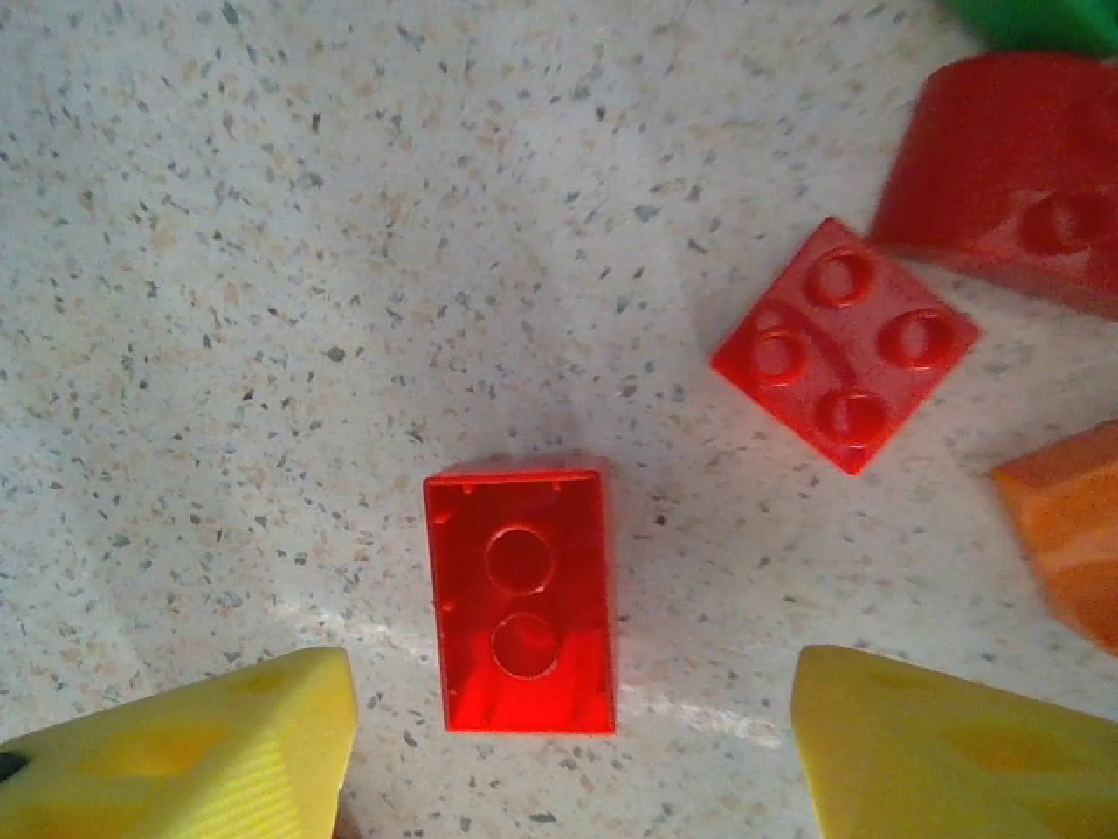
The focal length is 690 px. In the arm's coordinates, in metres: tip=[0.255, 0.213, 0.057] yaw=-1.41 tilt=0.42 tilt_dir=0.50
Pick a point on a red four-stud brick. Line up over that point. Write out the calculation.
Red four-stud brick: pixel (844, 345)
Going straight down, the gripper lands at: (593, 614)
Offset right in the picture ≈ 0.041 m
Offset up in the picture ≈ 0.046 m
Picture right, in the arm's axes = (cos(yaw), sin(yaw)) = (cos(-1.41), sin(-1.41)) = (0.160, -0.987)
Picture up, in the arm's axes = (-sin(yaw), cos(yaw)) = (0.987, 0.160)
Move = offset right × picture right + offset up × picture up = 0.041 × (0.160, -0.987) + 0.046 × (0.987, 0.160) = (0.052, -0.033) m
Goal = tip + move = (0.255, 0.213) + (0.052, -0.033) = (0.307, 0.180) m
Length of the move = √(0.052² + (-0.033)²) = 0.062 m
Lined up to begin with (within 0.02 m)? 0.062 ≥ 0.02, so no
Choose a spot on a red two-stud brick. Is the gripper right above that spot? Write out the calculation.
Red two-stud brick: pixel (521, 598)
Going straight down, the gripper lands at: (593, 614)
Offset right in the picture ≈ -0.013 m
Offset up in the picture ≈ 0.002 m
Picture right, in the arm's axes = (cos(yaw), sin(yaw)) = (cos(-1.41), sin(-1.41)) = (0.160, -0.987)
Picture up, in the arm's axes = (-sin(yaw), cos(yaw)) = (0.987, 0.160)
Move = offset right × picture right + offset up × picture up = -0.013 × (0.160, -0.987) + 0.002 × (0.987, 0.160) = (0.000, 0.013) m
Goal = tip + move = (0.255, 0.213) + (0.000, 0.013) = (0.255, 0.226) m
Length of the move = √(0.000² + 0.013²) = 0.013 m
Lined up (within 0.02 m)? 0.013 < 0.02, so yes
